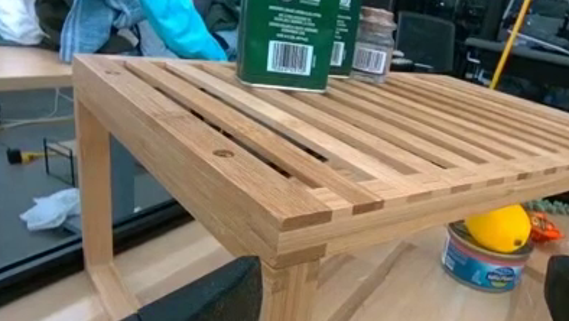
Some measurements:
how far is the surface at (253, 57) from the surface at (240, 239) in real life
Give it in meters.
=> 0.172 m
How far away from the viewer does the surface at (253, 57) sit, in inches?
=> 12.0 in
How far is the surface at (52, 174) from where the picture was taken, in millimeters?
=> 2558 mm
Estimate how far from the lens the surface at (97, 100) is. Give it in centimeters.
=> 29.3 cm
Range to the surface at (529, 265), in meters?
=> 0.464 m
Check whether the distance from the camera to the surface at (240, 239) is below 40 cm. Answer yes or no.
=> Yes
